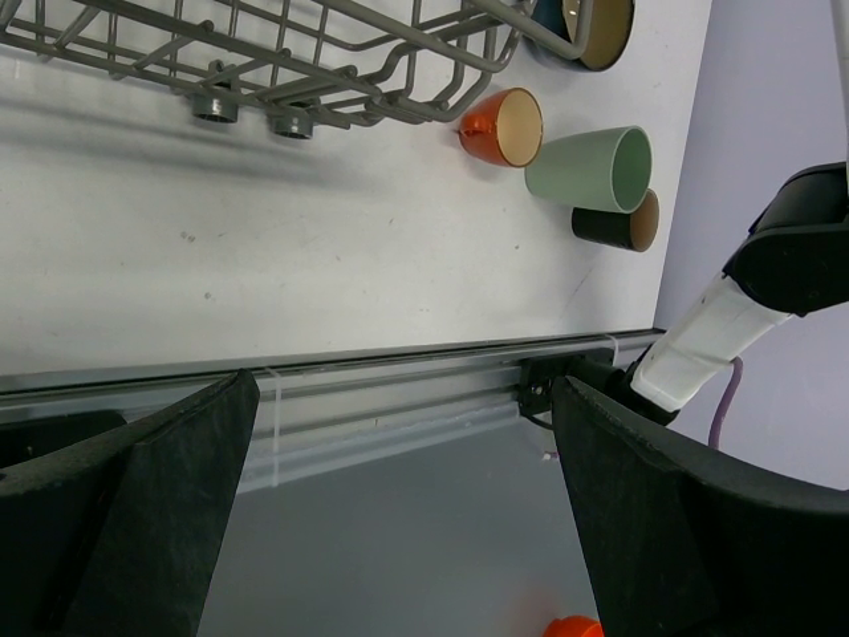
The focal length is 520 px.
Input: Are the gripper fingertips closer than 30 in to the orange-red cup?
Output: yes
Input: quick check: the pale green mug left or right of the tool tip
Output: right
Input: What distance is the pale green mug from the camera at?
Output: 18.5 in
